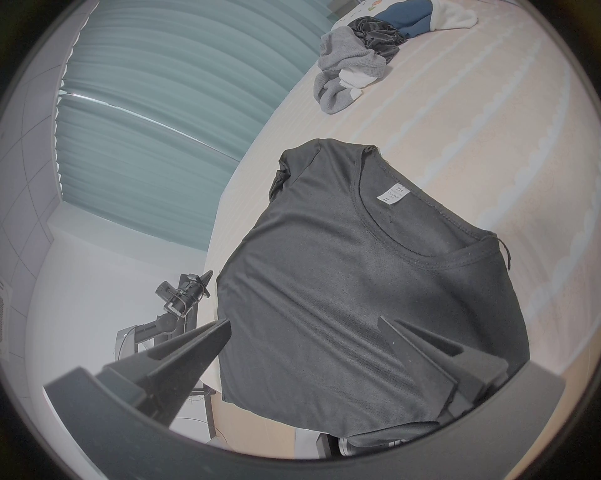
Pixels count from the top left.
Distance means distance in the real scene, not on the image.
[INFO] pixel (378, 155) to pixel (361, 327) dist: 20.7 centimeters
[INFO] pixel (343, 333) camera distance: 15.8 centimeters
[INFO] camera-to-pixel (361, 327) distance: 14.5 centimeters
